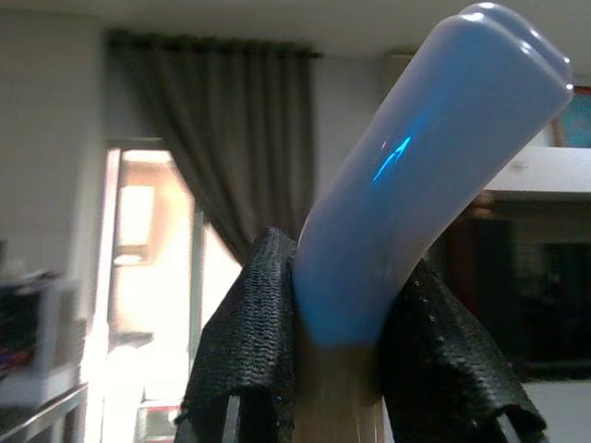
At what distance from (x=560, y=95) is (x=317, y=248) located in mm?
49

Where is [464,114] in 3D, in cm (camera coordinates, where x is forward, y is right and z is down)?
(6.1, 2.8, -1.7)

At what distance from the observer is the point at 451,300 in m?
0.068

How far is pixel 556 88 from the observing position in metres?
0.062

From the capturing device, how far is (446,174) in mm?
64

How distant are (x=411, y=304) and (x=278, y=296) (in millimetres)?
24

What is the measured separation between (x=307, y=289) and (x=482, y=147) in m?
0.039

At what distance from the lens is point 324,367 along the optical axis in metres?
0.072

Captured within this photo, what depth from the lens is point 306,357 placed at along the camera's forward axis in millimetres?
71

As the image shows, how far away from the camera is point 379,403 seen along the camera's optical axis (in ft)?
0.245

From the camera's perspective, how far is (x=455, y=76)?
0.061 meters

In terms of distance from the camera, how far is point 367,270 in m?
0.066

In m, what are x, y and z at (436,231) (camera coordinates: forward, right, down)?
(0.068, 0.026, 0.003)

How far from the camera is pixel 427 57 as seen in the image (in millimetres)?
64

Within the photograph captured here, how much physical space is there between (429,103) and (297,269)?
3.7 centimetres

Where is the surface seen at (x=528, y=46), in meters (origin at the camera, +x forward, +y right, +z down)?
(0.062, 0.039, -0.028)

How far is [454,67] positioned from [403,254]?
0.032 metres
